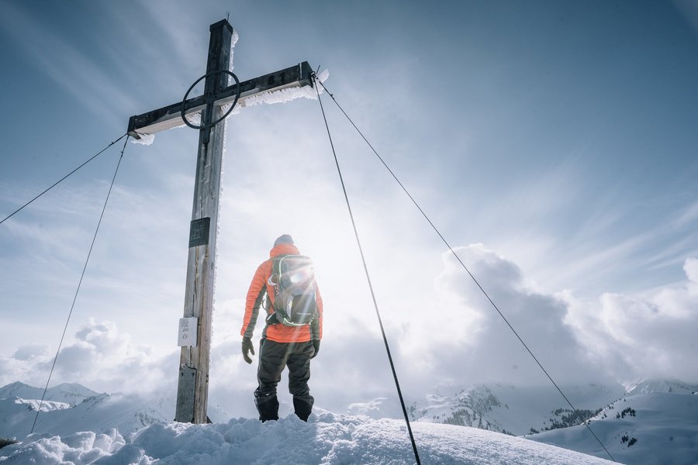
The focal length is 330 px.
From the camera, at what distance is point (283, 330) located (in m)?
4.00

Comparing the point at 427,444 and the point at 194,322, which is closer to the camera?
the point at 427,444

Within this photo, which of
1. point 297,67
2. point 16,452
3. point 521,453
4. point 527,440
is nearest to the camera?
point 16,452

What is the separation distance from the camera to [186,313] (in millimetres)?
4152

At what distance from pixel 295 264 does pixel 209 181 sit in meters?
1.77

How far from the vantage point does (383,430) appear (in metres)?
2.95

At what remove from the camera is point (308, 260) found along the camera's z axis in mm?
4184

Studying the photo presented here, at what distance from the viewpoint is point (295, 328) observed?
4047mm

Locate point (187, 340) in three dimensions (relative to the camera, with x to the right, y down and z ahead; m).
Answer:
(-1.98, 1.33, 4.01)

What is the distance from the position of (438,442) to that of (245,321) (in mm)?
2534

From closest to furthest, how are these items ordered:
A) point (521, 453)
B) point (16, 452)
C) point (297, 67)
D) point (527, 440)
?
1. point (16, 452)
2. point (521, 453)
3. point (527, 440)
4. point (297, 67)

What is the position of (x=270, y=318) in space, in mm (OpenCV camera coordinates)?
(-978, 1064, 4066)

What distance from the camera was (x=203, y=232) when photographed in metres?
4.36

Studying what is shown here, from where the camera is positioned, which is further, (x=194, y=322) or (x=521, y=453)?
(x=194, y=322)

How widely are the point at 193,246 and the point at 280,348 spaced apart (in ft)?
5.86

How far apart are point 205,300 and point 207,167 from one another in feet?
6.17

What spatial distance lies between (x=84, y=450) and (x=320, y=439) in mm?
1850

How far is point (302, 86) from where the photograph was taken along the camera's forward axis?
4754mm

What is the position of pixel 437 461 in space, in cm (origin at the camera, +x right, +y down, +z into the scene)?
(69, 178, 254)

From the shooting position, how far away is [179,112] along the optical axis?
17.3ft

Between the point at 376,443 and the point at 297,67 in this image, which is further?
the point at 297,67

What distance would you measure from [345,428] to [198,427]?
1.33m

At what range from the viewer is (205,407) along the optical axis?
158 inches
